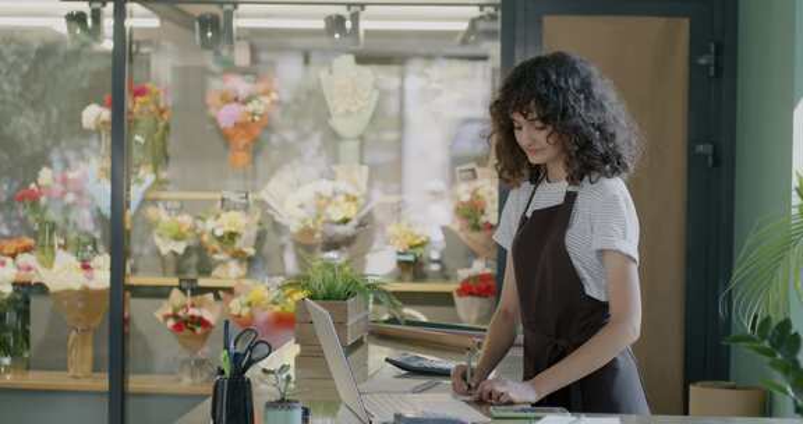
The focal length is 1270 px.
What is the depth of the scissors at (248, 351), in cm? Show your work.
Edge pixels: (230, 373), (270, 343)
True size across the line of sight ≈ 8.9 cm
Apparent size = sqrt((270 - 230)^2 + (373 - 343)^2) = 50 px
Distance = focal length * true size / apparent size = 1270 * 8.9 / 50 = 226.1 cm
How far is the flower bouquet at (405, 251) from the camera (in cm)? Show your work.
Edge pixels: (403, 221), (418, 279)
True size across the line of sight ≈ 25.4 cm
Apparent size = sqrt((418 - 403)^2 + (279 - 221)^2) = 60 px
Distance = focal length * true size / apparent size = 1270 * 25.4 / 60 = 537.6 cm
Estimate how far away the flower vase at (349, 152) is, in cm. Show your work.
Edge pixels: (349, 138), (349, 164)
True size across the line of sight ≈ 11.1 cm
Apparent size = 164 - 138 = 26 px
Distance = focal length * true size / apparent size = 1270 * 11.1 / 26 = 542.2 cm
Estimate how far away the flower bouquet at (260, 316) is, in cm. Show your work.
Edge pixels: (226, 299), (295, 323)
True size across the line of sight ≈ 31.0 cm
Apparent size = sqrt((295 - 226)^2 + (323 - 299)^2) = 73 px
Distance = focal length * true size / apparent size = 1270 * 31.0 / 73 = 539.3 cm
